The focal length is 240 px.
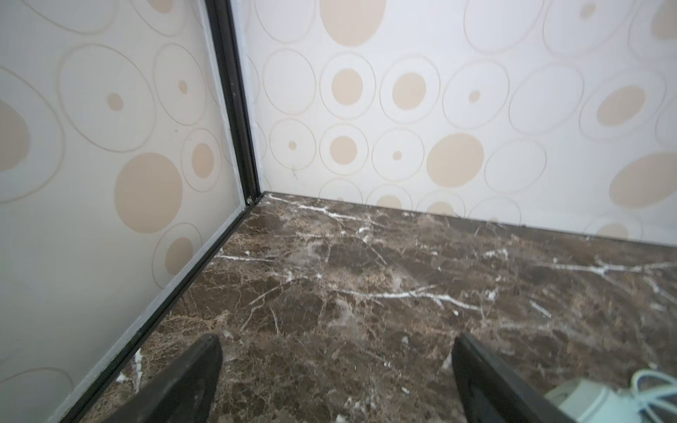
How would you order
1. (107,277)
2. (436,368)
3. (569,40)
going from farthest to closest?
(569,40) > (107,277) > (436,368)

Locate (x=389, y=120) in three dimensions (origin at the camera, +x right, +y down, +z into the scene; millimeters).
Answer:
(102, -162, 453)

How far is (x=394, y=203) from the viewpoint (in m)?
0.535

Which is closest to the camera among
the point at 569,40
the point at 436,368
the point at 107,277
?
the point at 436,368

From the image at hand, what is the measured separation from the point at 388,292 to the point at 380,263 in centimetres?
5.2

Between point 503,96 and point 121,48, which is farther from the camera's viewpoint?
point 503,96

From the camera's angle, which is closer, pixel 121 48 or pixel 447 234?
pixel 121 48

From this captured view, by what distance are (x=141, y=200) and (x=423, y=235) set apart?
43.7 cm

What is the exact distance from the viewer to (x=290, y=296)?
0.321 meters

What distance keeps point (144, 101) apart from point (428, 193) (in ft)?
1.639

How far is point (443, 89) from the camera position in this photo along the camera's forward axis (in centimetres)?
41.2

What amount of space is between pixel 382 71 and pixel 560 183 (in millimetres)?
396

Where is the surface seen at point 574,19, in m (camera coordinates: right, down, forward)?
(0.342, -0.257, 0.339)

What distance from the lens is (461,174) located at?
1.572 ft

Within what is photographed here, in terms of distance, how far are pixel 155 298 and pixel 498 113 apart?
24.64 inches

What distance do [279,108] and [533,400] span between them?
0.505 metres

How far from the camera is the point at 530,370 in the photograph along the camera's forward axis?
25.7 cm

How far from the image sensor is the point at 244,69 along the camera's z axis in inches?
17.66

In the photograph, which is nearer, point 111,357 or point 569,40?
point 111,357

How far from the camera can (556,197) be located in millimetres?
469

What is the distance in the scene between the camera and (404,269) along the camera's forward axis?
0.366 meters

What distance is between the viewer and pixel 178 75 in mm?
350

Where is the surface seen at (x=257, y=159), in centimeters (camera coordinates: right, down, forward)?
(-17.8, -10.9, 54.0)
